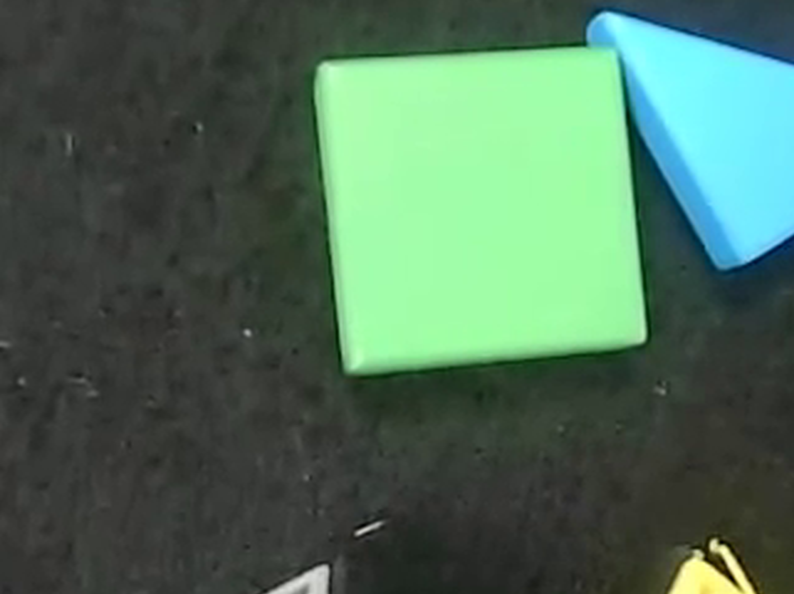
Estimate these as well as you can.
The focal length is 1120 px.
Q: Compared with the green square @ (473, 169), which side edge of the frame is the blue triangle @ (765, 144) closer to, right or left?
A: right
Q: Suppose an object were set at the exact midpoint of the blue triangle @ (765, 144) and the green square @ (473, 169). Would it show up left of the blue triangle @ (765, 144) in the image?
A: yes
